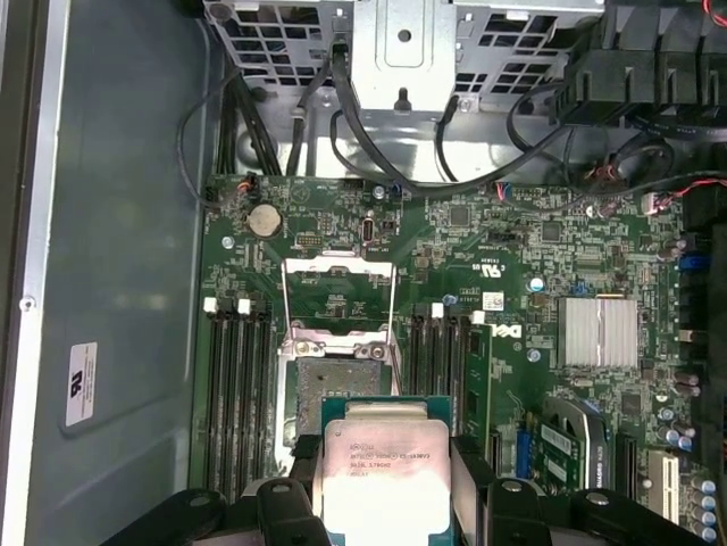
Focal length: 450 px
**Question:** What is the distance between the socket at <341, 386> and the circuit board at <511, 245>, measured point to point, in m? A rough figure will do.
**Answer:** 0.14 metres

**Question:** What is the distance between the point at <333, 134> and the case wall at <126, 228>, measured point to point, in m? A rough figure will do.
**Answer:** 0.15 metres

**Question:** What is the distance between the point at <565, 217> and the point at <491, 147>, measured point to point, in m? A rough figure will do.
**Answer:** 0.07 metres

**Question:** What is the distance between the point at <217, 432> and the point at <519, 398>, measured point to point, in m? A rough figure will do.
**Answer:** 0.19 metres

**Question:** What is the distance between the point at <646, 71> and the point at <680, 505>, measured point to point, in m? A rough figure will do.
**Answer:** 0.25 metres

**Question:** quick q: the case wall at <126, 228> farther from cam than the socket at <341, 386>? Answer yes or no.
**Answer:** no

